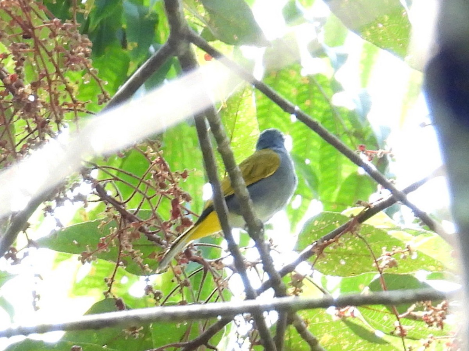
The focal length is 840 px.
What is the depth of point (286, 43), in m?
0.722
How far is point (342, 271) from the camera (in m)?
0.672
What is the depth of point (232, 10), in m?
0.553
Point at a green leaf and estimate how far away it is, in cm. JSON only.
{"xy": [357, 248], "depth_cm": 66.1}
